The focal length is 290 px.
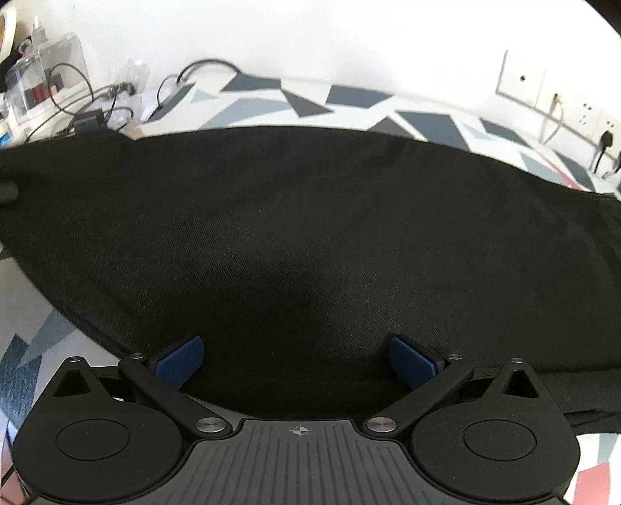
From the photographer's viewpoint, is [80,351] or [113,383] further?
[80,351]

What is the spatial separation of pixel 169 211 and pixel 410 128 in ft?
1.014

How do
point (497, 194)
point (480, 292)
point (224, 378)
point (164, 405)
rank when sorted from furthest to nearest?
point (497, 194) > point (480, 292) > point (224, 378) > point (164, 405)

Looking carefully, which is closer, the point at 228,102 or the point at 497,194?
the point at 497,194

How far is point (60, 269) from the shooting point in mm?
185

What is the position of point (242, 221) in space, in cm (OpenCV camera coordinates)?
(-4.1, -3.6, 21.4)

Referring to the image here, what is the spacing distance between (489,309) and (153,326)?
8.86 inches

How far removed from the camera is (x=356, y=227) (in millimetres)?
210

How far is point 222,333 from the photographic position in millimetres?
162

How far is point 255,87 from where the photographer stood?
0.421 m

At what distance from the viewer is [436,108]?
38.9 centimetres

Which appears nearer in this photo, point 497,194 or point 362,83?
point 497,194

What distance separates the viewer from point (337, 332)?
6.45 inches

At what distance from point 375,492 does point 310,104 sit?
0.431m

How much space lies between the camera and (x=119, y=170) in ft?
0.841

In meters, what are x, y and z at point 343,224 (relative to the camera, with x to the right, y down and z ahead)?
(0.034, -0.033, 0.212)

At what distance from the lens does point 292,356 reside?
0.155 m

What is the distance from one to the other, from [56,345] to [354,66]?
0.562 m

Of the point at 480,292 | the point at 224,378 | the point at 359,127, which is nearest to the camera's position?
the point at 224,378

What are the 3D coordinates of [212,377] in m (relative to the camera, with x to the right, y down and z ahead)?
(-0.044, 0.056, 0.137)

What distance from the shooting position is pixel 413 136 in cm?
31.5

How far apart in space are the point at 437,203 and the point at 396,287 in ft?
0.323

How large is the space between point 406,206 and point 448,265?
0.062 m
